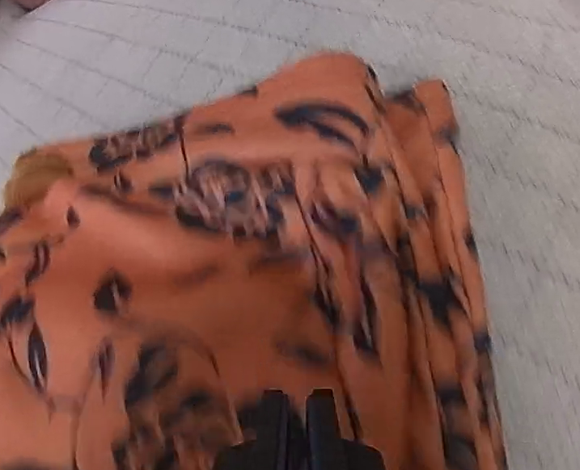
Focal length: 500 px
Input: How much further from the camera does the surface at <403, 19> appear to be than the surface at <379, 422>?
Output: The surface at <403, 19> is farther by 118 mm.
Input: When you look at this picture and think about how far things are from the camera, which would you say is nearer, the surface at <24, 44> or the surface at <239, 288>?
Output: The surface at <239, 288> is closer.
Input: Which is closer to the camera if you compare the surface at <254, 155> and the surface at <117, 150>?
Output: I'd say the surface at <254, 155>.
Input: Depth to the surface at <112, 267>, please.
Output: That's 204 mm.
